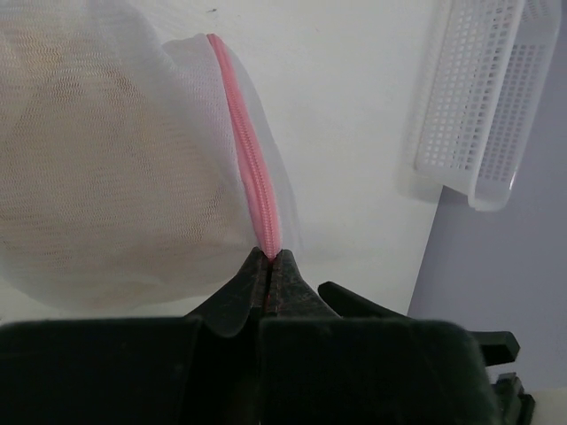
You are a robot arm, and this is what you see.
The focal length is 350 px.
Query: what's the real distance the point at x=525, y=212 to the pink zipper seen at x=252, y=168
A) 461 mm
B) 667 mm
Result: B) 667 mm
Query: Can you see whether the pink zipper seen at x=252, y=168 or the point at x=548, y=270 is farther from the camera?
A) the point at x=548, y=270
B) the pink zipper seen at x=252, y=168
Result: A) the point at x=548, y=270
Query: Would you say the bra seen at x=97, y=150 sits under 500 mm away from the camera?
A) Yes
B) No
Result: A) Yes
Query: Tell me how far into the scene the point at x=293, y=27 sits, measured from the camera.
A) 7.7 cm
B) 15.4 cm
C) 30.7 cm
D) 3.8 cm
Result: C) 30.7 cm
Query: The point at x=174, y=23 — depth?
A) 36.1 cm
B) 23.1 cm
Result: B) 23.1 cm
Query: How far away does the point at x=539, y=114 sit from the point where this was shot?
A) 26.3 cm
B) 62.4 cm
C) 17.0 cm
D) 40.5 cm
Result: B) 62.4 cm
